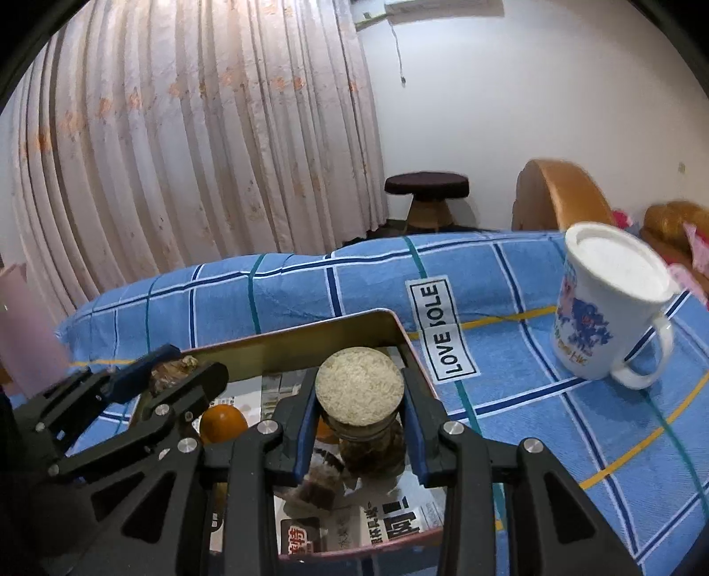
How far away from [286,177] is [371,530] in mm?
1533

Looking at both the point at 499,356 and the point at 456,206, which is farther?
the point at 456,206

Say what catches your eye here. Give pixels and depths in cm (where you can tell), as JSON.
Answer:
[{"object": "blue checked cloth", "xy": [509, 354], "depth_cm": 19.4}, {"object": "tray", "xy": [309, 336], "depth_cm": 19.6}, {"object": "white printed mug", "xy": [607, 310]}]

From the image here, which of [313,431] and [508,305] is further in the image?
[508,305]

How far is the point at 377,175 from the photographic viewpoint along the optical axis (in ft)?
7.04

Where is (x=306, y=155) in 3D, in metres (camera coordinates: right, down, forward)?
(-0.309, -0.915, 1.463)

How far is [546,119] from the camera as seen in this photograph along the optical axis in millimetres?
1340

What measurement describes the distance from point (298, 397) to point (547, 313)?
228 mm

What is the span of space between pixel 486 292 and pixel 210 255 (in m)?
1.20

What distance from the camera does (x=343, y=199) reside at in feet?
6.13

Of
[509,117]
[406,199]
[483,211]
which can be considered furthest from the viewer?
[406,199]

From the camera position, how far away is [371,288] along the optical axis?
226 mm

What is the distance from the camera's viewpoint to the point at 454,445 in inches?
2.70

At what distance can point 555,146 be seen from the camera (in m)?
1.43

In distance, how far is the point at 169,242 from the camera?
3.009 feet

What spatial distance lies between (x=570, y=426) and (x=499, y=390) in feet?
0.21

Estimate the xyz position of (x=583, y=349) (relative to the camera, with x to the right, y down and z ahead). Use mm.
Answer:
(164, 32, 145)

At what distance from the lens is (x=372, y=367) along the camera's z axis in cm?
10.2
